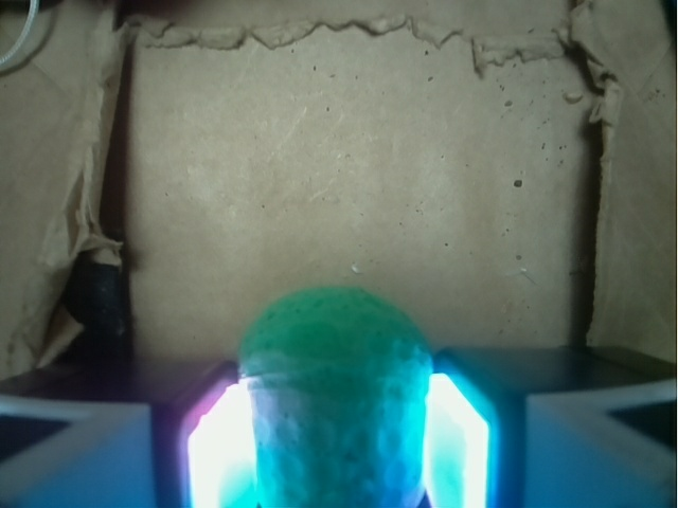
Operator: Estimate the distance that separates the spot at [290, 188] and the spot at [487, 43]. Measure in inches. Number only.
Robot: 2.2
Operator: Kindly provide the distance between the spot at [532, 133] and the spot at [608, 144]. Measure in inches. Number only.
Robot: 0.7
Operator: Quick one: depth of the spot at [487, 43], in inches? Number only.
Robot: 3.0
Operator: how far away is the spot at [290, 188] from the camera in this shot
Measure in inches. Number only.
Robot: 3.0
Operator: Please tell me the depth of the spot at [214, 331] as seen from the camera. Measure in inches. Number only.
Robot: 3.0
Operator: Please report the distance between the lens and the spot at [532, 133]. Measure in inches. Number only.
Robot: 3.0
